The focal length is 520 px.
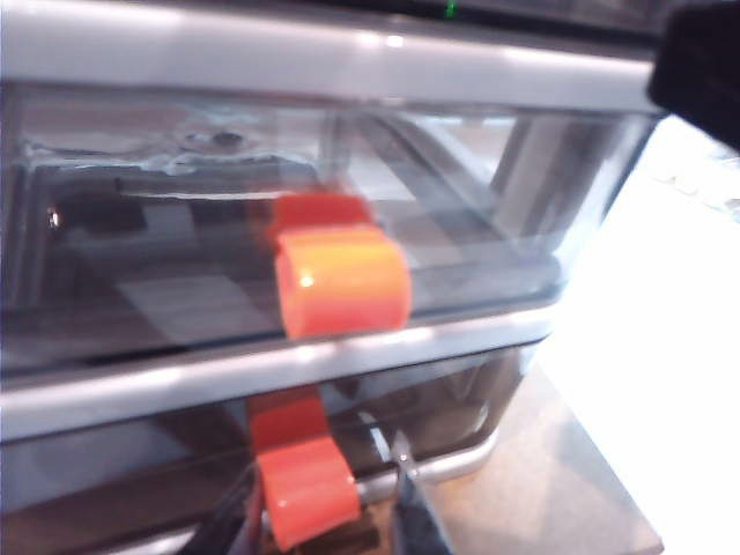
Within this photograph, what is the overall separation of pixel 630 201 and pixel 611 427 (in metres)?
0.361

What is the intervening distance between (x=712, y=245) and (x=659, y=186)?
0.443 feet

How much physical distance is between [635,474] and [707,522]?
1.44 inches

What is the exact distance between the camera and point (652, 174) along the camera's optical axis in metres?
0.656

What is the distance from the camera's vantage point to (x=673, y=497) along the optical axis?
0.858 feet

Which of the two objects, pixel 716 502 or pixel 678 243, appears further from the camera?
pixel 678 243

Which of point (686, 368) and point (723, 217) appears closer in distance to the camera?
point (686, 368)

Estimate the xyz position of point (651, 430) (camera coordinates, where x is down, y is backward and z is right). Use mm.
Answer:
(86, -297, 153)

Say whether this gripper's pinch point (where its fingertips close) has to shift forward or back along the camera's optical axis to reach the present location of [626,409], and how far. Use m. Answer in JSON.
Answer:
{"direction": "forward", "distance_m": 0.212}

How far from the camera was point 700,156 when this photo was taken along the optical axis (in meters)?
0.612

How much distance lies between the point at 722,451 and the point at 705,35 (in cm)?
30.2

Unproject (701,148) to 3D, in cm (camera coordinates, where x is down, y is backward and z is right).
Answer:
(-15.1, -61.1, 37.2)

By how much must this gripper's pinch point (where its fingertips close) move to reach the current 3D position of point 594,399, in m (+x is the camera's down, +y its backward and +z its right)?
(0.033, -0.214, 0.135)

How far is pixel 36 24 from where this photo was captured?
0.224ft

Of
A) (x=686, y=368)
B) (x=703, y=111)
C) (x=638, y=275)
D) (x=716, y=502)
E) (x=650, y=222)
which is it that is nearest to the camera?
(x=703, y=111)

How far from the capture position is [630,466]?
0.272m

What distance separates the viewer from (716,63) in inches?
2.57

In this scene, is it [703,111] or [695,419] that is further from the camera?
[695,419]

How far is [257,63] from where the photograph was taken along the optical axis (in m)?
0.081

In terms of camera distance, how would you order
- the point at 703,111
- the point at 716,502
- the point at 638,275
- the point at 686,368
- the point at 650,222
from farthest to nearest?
1. the point at 650,222
2. the point at 638,275
3. the point at 686,368
4. the point at 716,502
5. the point at 703,111

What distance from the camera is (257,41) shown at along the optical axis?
7.9 cm

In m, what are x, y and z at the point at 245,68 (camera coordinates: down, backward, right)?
(-0.032, -0.081, -0.021)

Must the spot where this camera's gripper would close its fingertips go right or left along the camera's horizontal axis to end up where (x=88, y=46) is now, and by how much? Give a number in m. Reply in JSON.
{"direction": "left", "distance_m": 0.030}

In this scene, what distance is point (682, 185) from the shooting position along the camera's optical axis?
62.5 centimetres

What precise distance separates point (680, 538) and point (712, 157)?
50.3 centimetres

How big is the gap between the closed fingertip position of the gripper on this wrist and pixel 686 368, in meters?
0.335

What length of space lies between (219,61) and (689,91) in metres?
0.065
